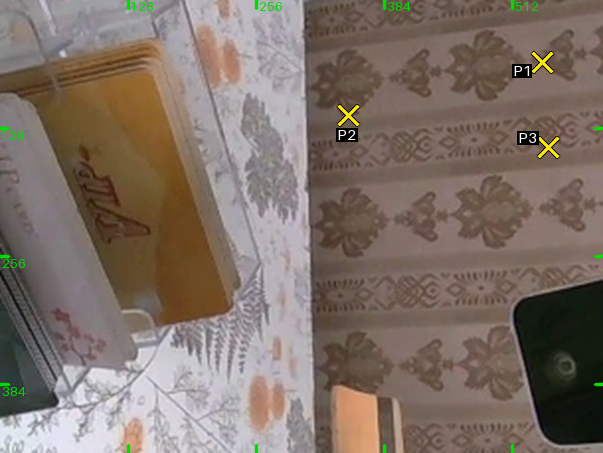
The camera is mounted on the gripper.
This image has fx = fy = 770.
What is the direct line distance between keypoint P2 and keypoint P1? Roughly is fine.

about 8 in

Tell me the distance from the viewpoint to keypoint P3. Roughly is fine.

about 28 in

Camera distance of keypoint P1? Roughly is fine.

about 29 in

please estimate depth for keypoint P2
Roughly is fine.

about 31 in

